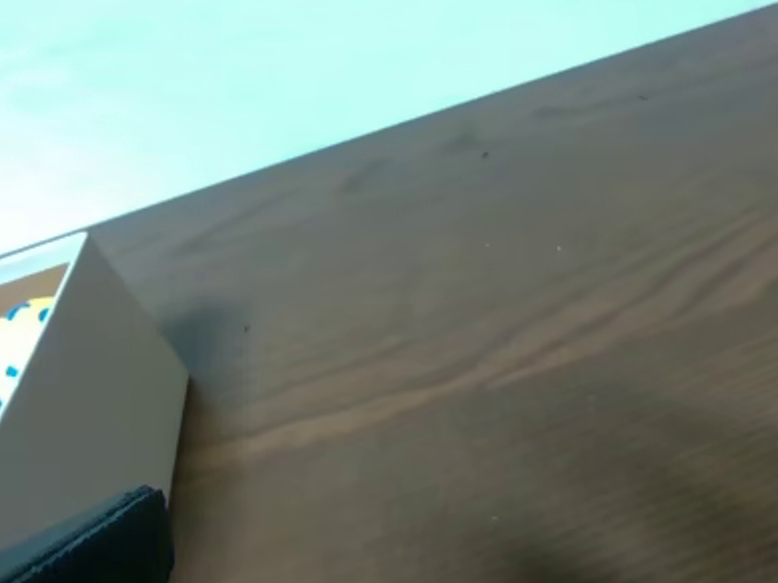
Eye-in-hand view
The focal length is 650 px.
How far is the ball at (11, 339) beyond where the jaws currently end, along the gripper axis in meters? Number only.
0.182
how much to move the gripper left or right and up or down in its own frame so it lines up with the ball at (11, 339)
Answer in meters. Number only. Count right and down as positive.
-0.206, 0.060
